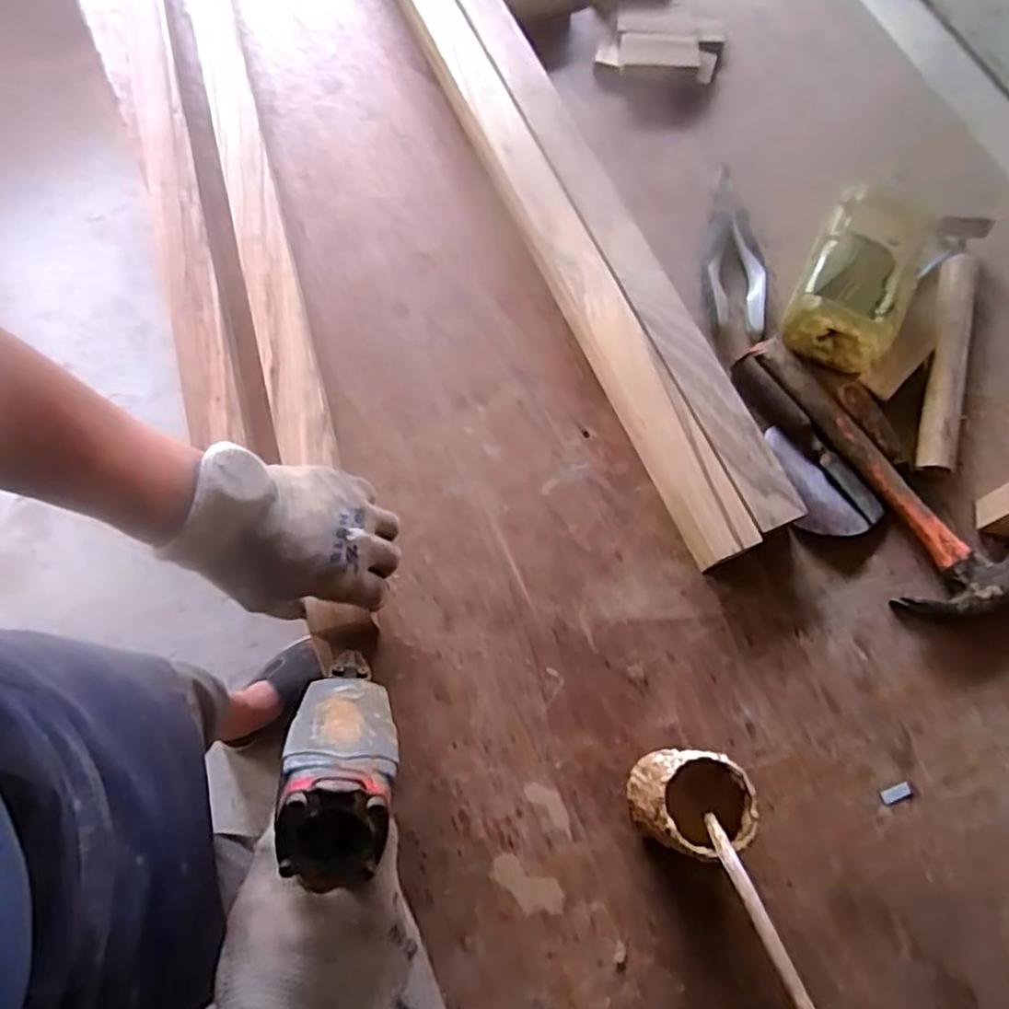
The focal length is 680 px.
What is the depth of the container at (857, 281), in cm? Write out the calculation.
Endpoints: (898, 194), (823, 366)
Physical span ~ 17.1 cm
Span in pixels = sqrt((898 - 823)**2 + (366 - 194)**2) = 188 px
Depth = focal length * physical span / span in pixels = 680 * 17.1 / 188 = 61.9 cm
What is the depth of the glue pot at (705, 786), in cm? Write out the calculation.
Endpoints: (627, 806), (757, 806)
Physical span ~ 9.1 cm
Span in pixels = 757 - 627 = 130 px
Depth = focal length * physical span / span in pixels = 680 * 9.1 / 130 = 47.6 cm
